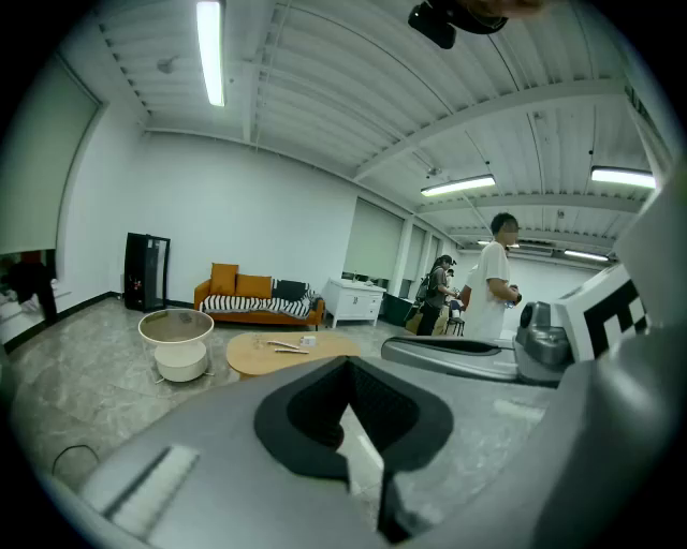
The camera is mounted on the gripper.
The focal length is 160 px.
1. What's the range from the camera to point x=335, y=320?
Around 2.749 m.
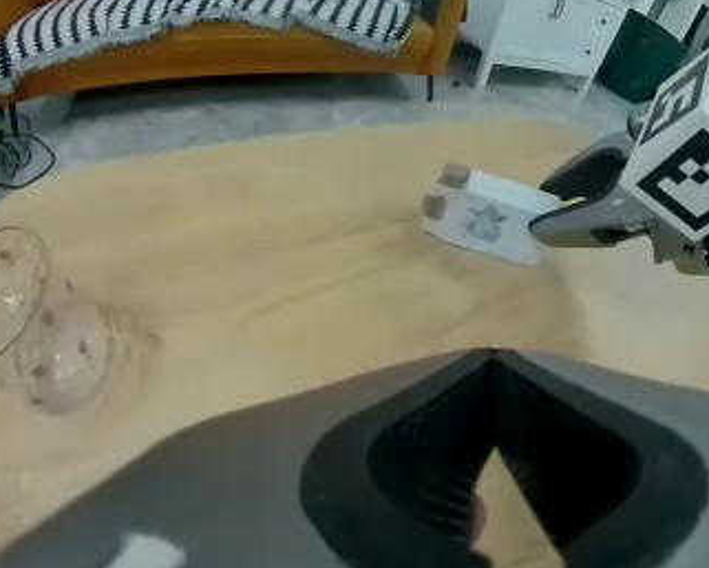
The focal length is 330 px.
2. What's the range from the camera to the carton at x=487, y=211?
Around 0.265 m.
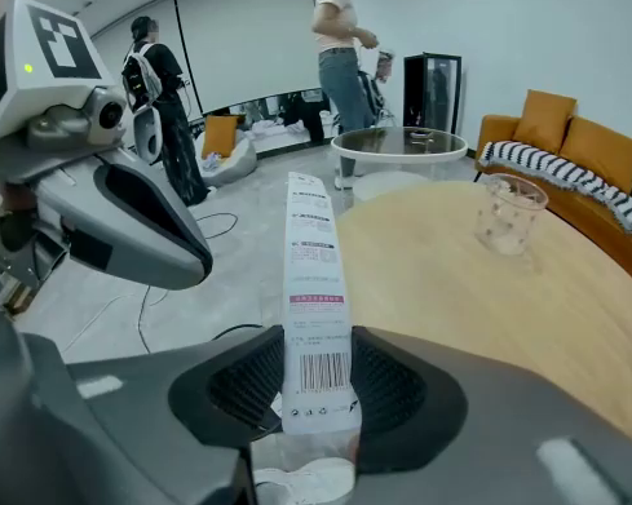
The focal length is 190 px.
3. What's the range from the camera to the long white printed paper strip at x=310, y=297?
Around 0.116 m.
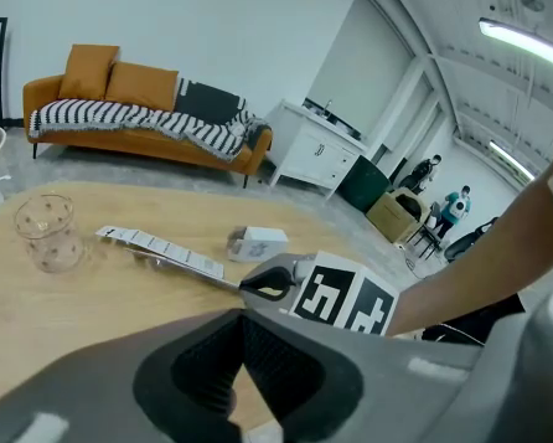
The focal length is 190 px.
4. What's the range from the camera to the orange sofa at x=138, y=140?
Around 0.900 m.
